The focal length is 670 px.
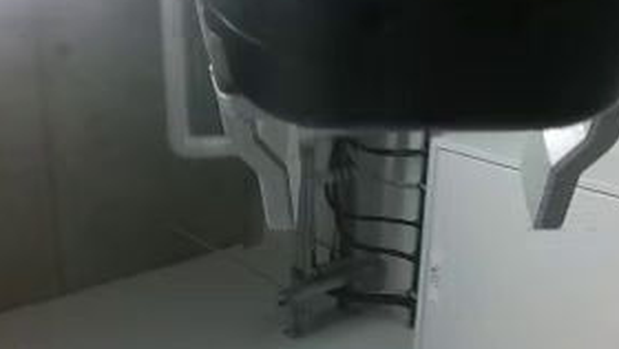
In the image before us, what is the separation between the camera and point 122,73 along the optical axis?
2260mm

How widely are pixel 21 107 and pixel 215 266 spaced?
85.5 centimetres

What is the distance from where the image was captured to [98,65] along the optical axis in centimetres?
220.9

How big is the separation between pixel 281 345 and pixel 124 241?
750mm

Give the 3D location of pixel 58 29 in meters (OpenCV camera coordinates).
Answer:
(-0.753, -0.437, 2.113)

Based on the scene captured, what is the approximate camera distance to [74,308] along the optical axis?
220.9cm

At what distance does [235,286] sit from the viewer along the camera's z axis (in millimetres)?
2363

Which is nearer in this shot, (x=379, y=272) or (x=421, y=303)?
(x=421, y=303)

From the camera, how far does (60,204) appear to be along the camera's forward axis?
2246 millimetres

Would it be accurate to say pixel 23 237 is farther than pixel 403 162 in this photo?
Yes

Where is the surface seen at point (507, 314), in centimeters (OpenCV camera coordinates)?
(45.4, 32.3, 151.1)

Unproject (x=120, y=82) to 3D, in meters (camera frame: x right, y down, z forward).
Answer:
(-0.614, -0.299, 2.264)

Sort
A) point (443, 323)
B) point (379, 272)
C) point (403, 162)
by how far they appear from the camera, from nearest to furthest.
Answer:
point (443, 323) → point (403, 162) → point (379, 272)

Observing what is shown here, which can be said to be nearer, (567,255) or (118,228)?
(567,255)

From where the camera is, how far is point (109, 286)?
2358mm

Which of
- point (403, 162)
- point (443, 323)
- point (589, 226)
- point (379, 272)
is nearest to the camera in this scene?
point (589, 226)

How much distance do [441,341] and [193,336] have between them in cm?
76.7

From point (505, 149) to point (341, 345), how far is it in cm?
83.2

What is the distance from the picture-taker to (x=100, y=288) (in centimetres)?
234.5

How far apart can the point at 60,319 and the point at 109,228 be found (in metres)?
0.351

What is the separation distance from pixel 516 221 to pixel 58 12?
1.491 m

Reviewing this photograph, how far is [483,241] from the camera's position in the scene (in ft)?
5.010

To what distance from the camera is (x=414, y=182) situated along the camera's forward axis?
1.892 metres
